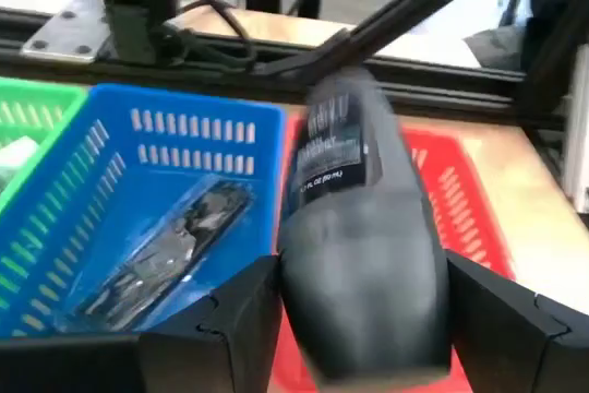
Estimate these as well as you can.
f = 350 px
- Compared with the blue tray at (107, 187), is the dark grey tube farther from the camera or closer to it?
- Closer
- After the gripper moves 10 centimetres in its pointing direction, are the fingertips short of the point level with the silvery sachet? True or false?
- False
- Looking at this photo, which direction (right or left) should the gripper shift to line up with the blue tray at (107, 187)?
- Left
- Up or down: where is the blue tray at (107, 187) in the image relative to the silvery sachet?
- Up
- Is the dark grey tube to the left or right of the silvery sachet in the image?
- Right
